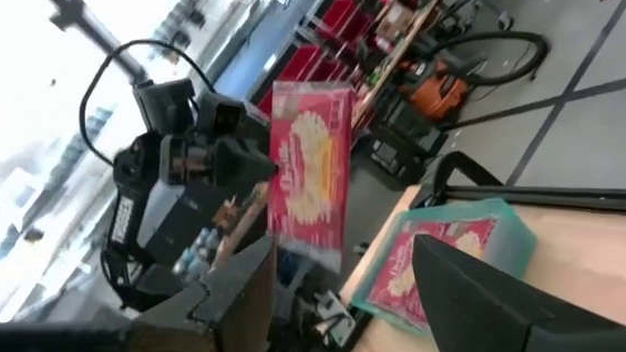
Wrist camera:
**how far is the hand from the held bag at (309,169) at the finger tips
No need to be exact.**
Approximately 254 mm

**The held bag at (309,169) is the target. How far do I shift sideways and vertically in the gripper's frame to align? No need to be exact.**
Left by 9 mm, down by 54 mm

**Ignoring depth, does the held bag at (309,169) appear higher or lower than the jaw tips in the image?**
Higher

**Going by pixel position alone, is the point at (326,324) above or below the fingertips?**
Below

